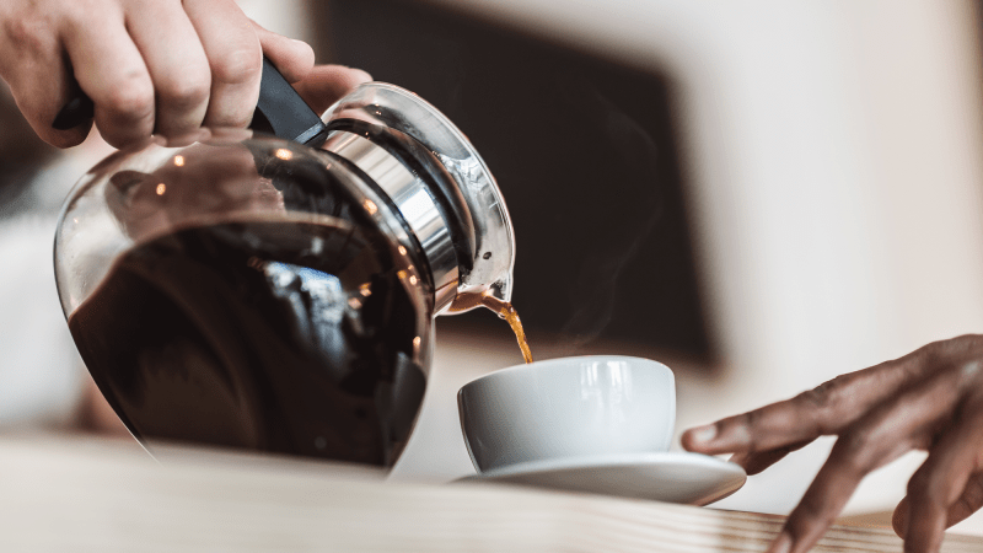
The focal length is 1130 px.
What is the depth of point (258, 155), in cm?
51.2
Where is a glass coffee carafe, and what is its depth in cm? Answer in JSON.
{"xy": [280, 274], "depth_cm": 45.6}
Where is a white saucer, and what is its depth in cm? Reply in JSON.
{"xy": [629, 477], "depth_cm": 46.5}
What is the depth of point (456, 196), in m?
0.60
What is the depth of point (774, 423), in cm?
61.7
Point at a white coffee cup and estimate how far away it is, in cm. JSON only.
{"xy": [568, 409], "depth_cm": 53.5}
